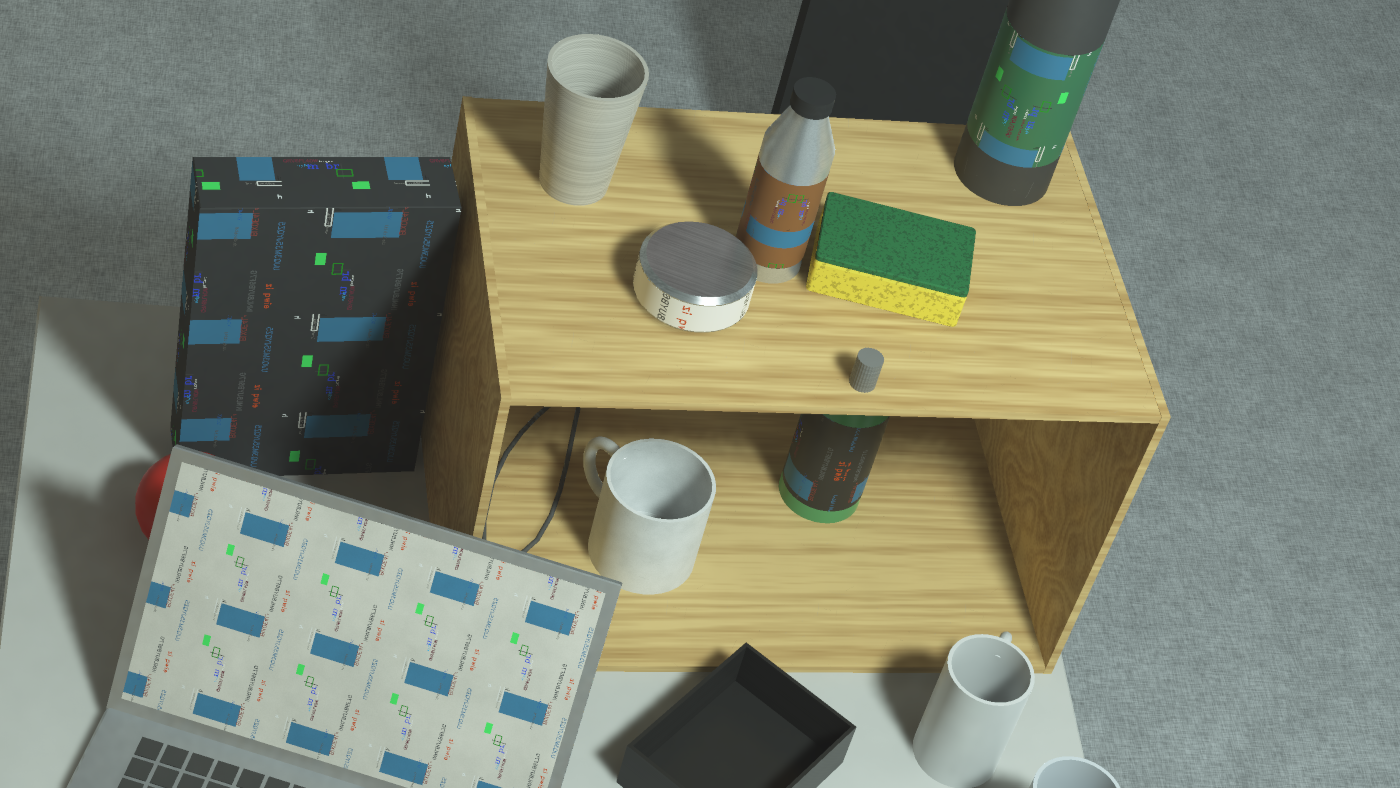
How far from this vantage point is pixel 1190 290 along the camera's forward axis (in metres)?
3.560

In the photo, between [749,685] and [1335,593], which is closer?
[749,685]

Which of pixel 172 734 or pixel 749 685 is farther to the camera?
pixel 749 685

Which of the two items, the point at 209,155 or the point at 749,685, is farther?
the point at 209,155

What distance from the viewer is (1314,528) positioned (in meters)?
3.298

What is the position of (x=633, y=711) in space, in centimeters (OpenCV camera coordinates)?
(-5.0, 24.1, 205.5)

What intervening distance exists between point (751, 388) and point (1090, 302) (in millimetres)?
294

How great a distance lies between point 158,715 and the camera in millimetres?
1948

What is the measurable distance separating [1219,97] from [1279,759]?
1.179m

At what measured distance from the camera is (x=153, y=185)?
3.316m

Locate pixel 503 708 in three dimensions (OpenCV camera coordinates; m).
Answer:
(-0.139, 0.223, 1.923)

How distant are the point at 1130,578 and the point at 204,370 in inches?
57.35

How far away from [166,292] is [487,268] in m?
1.364

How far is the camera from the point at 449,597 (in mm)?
1909

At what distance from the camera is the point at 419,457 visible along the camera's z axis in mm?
2191

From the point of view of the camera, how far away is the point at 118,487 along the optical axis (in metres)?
2.108

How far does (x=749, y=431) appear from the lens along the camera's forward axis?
2274 mm

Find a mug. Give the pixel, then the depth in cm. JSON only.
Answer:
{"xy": [973, 710], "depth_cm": 200.0}

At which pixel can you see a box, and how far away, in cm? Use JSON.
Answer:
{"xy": [312, 309], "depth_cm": 201.8}
